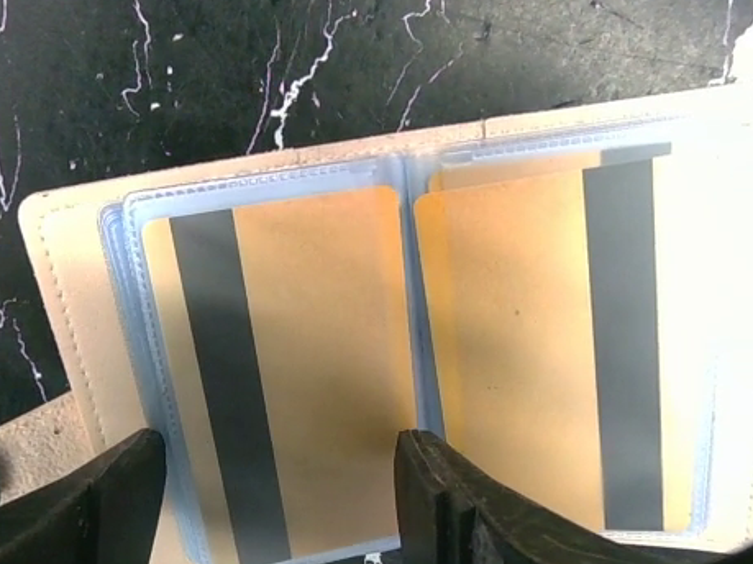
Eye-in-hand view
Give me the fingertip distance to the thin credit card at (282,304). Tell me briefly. About 36 mm from the thin credit card at (282,304).
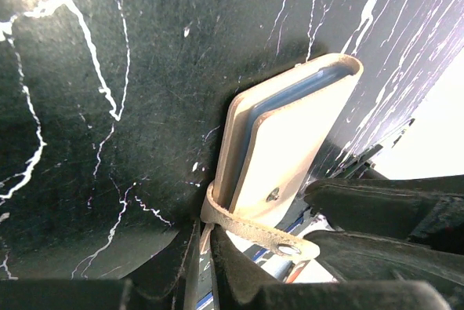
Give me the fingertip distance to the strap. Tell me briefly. About 42 mm from the strap.
